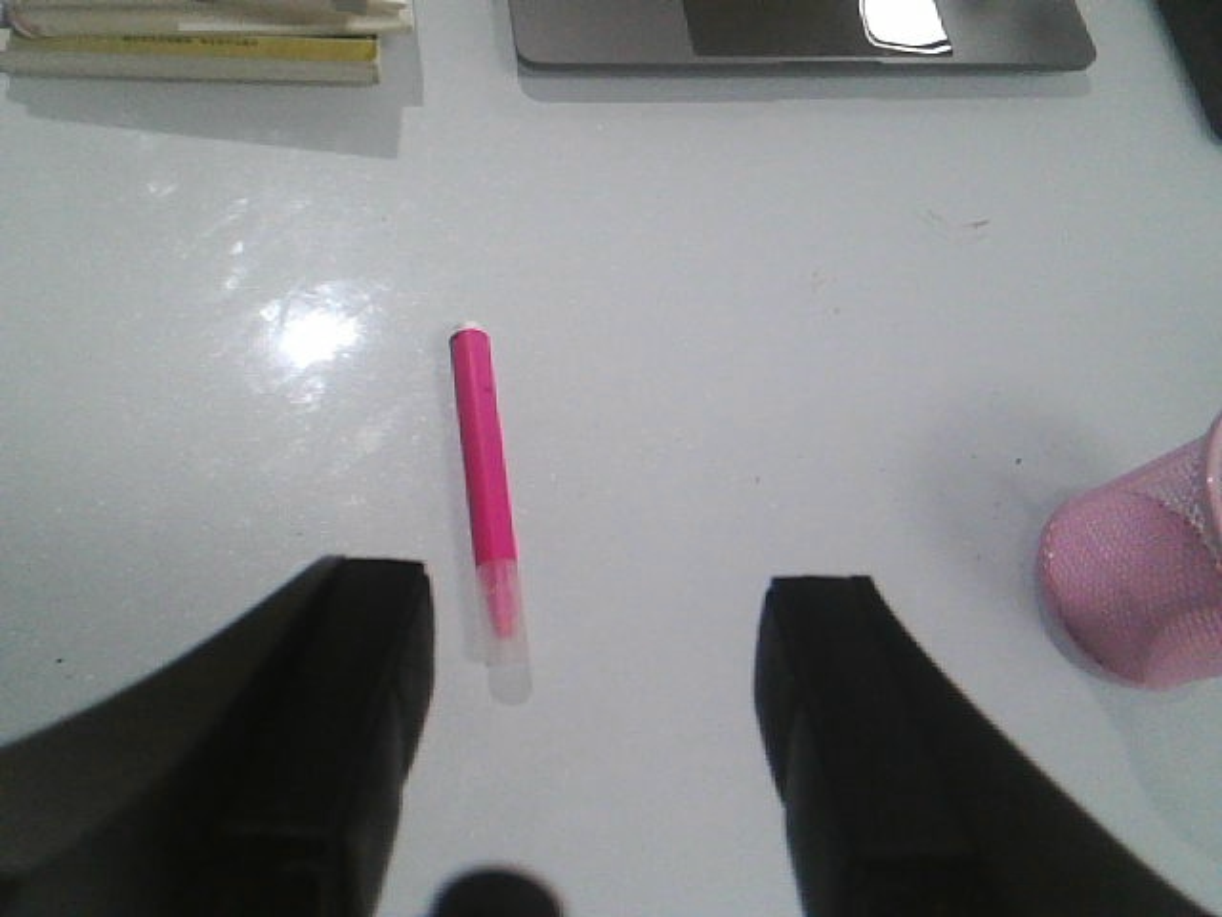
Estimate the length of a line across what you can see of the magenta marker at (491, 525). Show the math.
Real size ≈ 14.0 cm
Edges: (466, 326), (514, 699)
Apparent size = √((514 - 466)² + (699 - 326)²) = 376 px
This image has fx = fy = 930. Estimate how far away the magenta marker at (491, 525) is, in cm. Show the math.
Distance = focal length · real size / apparent size = 930 · 14.0 / 376 = 34.6 cm
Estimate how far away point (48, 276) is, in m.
0.360
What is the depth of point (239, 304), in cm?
36.9
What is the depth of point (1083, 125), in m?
0.484
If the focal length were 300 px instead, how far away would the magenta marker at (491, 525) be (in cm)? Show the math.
Distance = focal length · real size / apparent size = 300 · 14.0 / 376 = 11.2 cm
